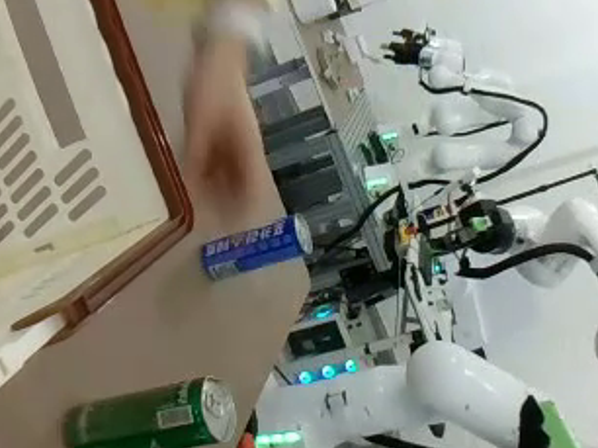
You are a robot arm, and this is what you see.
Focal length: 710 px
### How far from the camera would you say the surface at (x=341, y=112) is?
276.6 cm

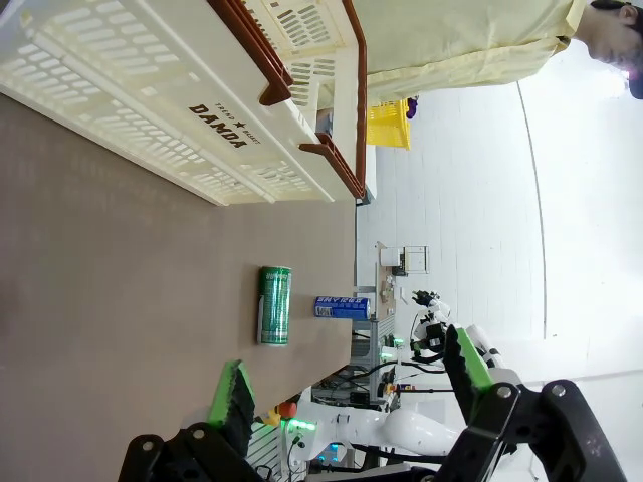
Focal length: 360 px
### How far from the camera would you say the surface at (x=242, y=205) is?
55.3 cm

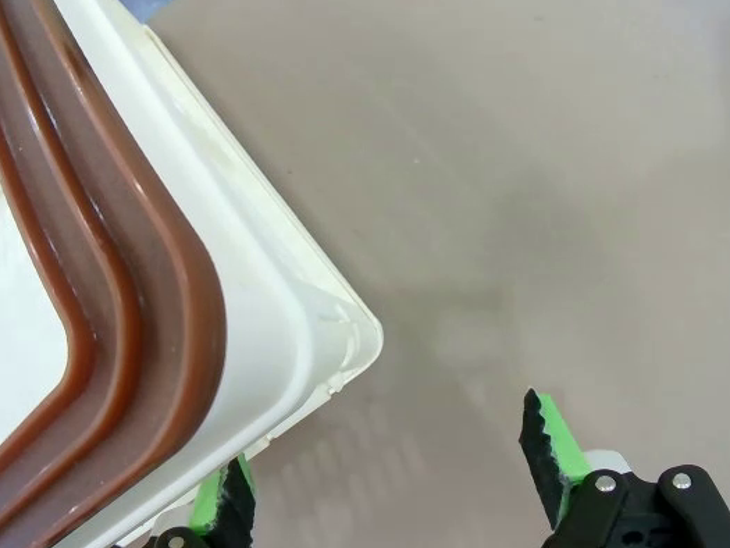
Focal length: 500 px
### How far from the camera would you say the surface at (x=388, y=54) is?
26.4 cm

